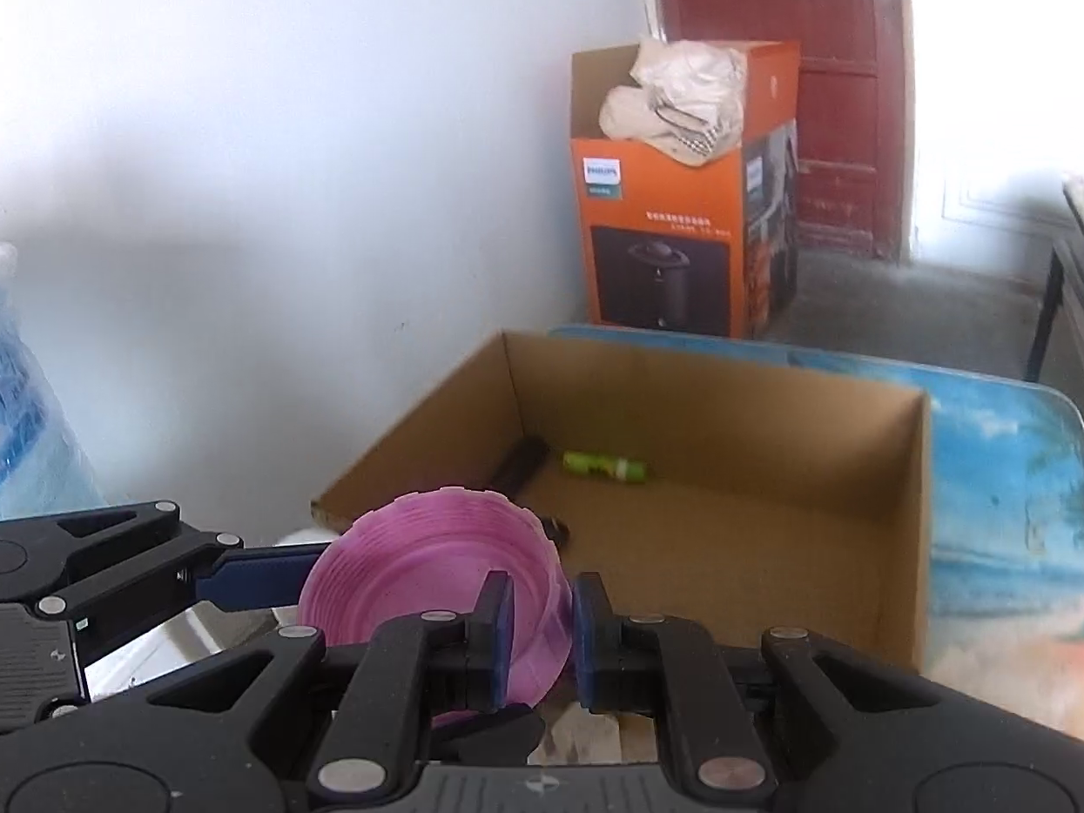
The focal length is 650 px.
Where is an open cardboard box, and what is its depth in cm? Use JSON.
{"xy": [722, 396], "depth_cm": 40.9}
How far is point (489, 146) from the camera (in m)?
1.273
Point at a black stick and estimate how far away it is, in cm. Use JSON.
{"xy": [516, 466], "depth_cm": 48.3}
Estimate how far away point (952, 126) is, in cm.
145.4
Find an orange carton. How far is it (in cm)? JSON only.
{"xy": [669, 247], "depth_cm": 137.6}
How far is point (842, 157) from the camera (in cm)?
171.2
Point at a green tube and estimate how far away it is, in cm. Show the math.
Pixel: (603, 466)
Edge pixels: (561, 459), (647, 474)
Span in the image = √((647 - 561)² + (474 - 459)²) = 87 px
True span ≈ 6.5 cm
Distance from the camera = focal length × true span / span in the image = 650 × 6.5 / 87 = 48.6 cm
